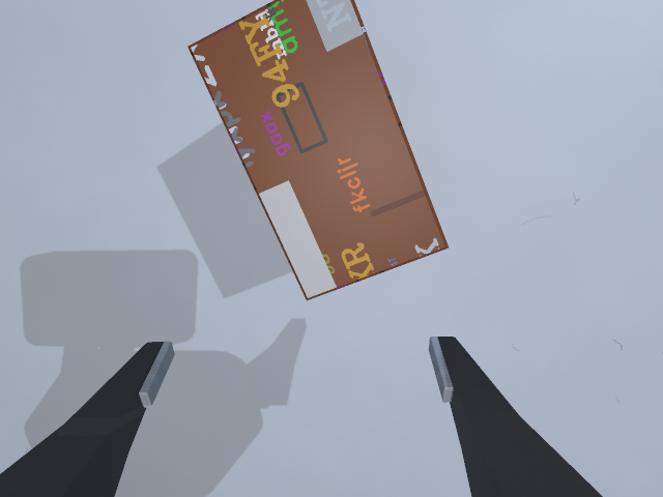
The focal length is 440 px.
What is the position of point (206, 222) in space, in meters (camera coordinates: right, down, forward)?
(-0.058, -0.012, 0.204)

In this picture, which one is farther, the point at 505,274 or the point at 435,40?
the point at 505,274

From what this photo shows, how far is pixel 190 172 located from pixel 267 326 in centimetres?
8.1

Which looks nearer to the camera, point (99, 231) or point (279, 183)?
point (279, 183)

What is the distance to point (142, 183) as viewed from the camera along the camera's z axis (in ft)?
0.664

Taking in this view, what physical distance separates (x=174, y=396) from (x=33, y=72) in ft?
0.547

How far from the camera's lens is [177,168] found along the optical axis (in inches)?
7.82

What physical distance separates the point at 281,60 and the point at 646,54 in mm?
153

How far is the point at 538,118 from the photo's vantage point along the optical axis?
177 mm

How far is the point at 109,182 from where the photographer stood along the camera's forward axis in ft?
0.669

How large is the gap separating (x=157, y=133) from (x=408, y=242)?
0.141 meters

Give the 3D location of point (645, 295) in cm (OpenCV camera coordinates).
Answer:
(13.7, 2.0, 19.1)

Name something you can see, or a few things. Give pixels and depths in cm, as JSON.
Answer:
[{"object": "box", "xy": [320, 141], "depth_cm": 9.9}]

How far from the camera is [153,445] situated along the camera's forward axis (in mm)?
241

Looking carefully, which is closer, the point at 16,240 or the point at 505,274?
the point at 505,274

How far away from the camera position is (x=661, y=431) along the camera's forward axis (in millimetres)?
207

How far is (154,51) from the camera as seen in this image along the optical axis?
186 mm

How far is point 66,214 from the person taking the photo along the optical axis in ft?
0.691
